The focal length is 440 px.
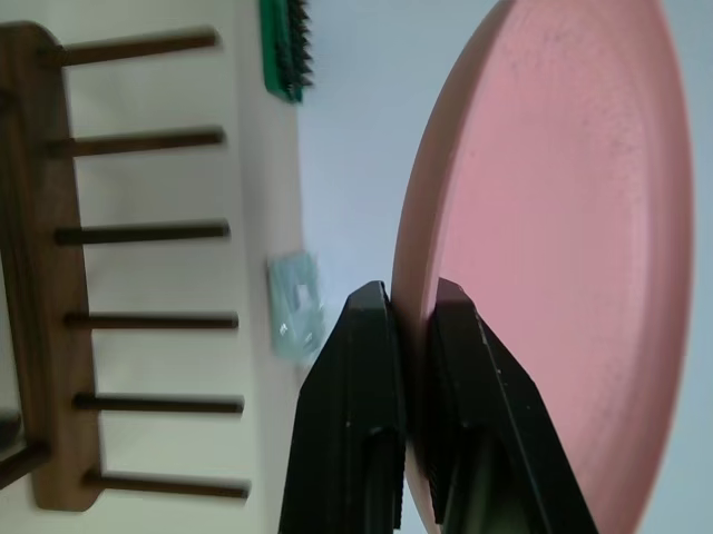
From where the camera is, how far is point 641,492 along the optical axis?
0.17 meters

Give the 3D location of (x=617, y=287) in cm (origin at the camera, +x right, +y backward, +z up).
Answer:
(11.9, -19.4, -1.0)

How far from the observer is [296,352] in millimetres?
547

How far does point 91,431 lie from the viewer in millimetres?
202

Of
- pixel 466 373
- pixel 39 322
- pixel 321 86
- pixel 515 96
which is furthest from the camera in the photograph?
pixel 321 86

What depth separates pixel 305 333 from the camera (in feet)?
1.90

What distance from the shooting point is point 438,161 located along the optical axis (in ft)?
0.25

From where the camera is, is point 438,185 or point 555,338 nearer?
point 438,185

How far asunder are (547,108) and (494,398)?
112 mm

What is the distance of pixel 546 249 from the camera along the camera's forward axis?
15.5cm

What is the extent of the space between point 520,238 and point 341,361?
95 millimetres

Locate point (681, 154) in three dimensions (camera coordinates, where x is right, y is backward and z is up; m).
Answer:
(0.142, -0.186, 0.048)

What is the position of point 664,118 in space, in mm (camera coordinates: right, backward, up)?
(128, -177, 60)

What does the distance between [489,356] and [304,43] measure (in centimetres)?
53.6

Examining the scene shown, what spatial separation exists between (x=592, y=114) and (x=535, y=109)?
1.61 inches

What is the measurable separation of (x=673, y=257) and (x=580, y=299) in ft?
0.20

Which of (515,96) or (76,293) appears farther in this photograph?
(76,293)

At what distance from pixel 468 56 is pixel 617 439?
0.17 meters

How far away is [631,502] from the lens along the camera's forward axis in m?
0.17

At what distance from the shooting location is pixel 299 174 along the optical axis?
631mm

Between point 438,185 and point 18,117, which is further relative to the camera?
point 18,117

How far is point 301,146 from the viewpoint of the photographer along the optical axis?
0.63 meters

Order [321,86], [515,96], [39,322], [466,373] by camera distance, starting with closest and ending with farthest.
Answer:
[466,373], [515,96], [39,322], [321,86]
